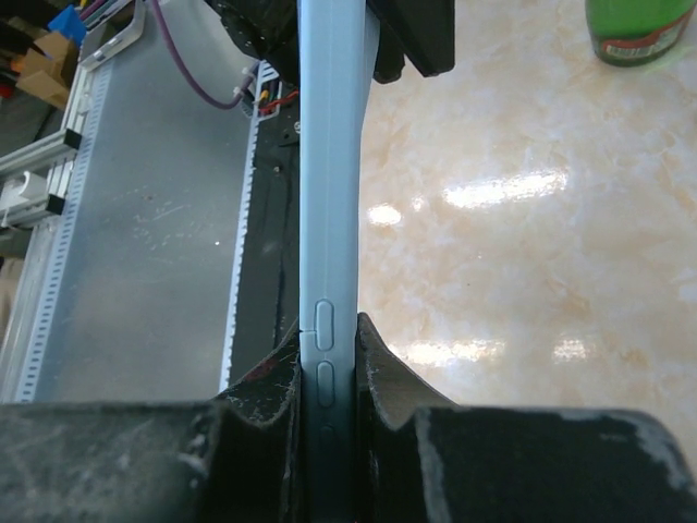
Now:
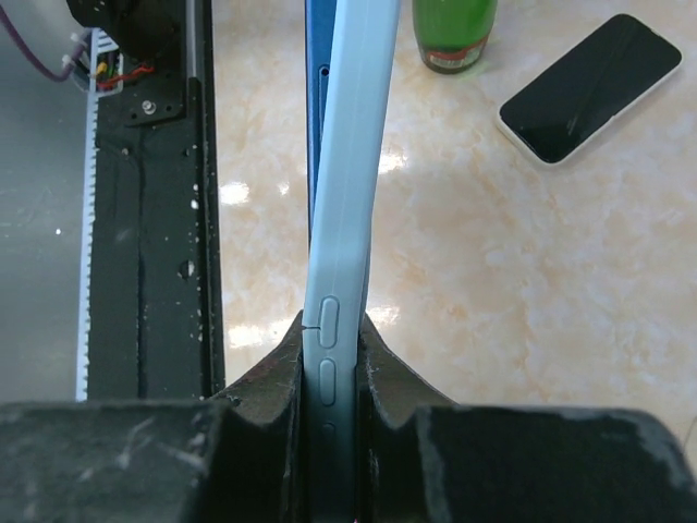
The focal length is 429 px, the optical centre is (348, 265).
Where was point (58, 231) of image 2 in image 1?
[217, 242]
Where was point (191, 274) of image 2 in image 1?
hidden
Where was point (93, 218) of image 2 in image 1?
[245, 231]
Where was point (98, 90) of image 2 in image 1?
[259, 115]
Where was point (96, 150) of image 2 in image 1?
[253, 169]
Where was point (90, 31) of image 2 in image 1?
[258, 63]
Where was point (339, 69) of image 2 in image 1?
moved
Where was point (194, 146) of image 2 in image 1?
hidden
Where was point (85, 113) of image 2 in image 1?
[247, 137]
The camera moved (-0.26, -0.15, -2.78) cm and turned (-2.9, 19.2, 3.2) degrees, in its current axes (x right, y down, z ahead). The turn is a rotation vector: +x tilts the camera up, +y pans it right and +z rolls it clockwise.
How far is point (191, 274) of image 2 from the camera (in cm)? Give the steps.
In image 1: hidden, so can't triangulate
Estimated depth ≈ 40.4 cm
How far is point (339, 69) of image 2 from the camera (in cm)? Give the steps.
In image 1: it moved, so can't triangulate
Estimated depth ≈ 7.8 cm
